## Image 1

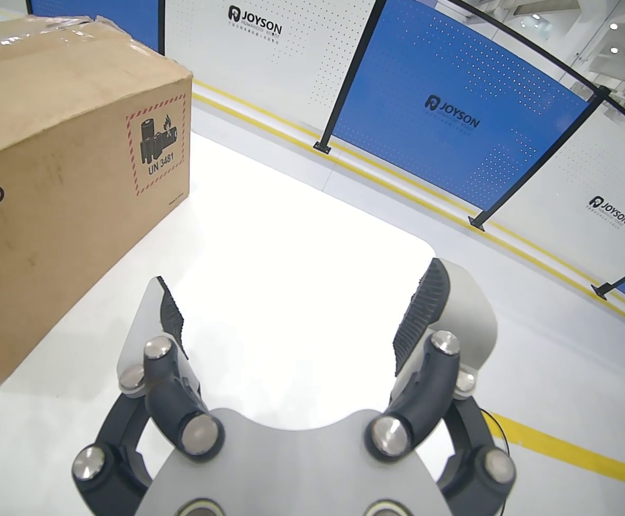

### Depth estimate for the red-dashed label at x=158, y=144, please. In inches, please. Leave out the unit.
9.7

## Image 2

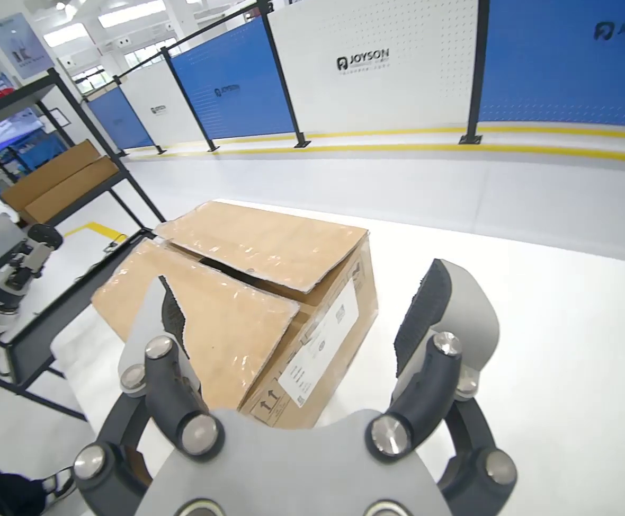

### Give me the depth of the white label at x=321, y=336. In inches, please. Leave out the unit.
10.3

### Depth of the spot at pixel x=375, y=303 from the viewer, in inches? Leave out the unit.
14.6

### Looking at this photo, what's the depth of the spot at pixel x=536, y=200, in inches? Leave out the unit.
50.8

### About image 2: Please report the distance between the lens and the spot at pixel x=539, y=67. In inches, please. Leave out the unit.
52.7

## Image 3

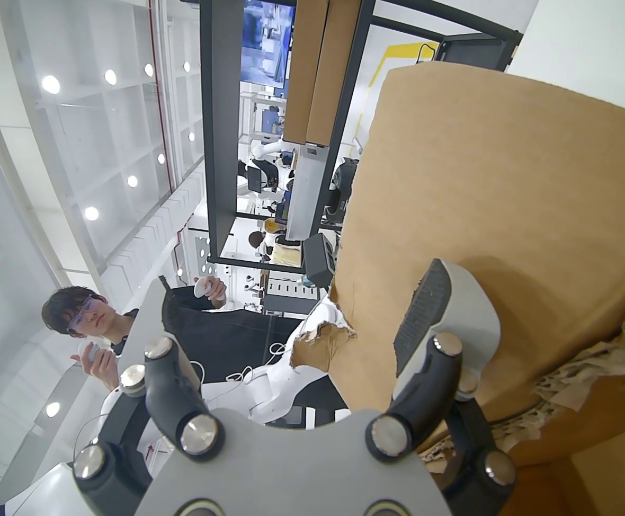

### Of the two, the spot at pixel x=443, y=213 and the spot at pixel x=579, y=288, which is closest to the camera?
spot at pixel x=579, y=288

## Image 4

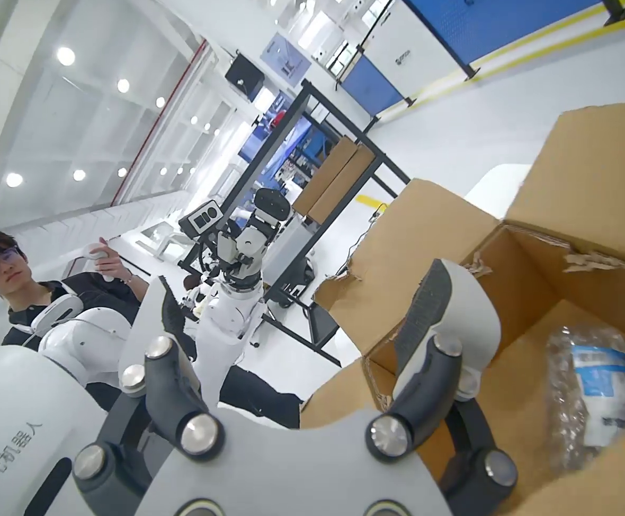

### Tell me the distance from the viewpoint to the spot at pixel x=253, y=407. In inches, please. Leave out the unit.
39.3

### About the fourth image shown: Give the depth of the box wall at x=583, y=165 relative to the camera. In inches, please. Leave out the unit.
8.6

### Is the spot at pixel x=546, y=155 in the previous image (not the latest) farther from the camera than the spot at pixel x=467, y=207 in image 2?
nope

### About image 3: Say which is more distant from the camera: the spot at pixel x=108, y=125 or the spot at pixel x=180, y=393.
spot at pixel x=108, y=125

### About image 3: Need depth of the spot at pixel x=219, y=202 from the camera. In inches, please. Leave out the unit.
29.0

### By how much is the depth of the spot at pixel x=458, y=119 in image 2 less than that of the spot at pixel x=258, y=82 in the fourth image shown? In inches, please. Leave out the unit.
43.8

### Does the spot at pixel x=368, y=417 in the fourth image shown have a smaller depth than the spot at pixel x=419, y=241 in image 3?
yep

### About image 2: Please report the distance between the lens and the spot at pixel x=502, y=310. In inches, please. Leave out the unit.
13.6

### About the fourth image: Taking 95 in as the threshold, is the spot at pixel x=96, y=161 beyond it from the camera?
yep

